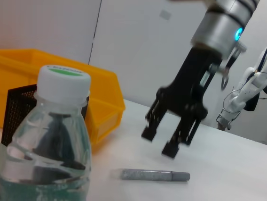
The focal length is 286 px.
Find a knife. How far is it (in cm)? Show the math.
Location: (154, 175)
Edges: (111, 173), (190, 176)
Apparent size = √((190 − 111)² + (176 − 173)²) = 79 px
Real size ≈ 12.5 cm
Depth = focal length × real size / apparent size = 286 × 12.5 / 79 = 45.3 cm
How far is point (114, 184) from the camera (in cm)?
39.2
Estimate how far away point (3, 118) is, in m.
0.460
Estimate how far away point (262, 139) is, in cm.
215.9
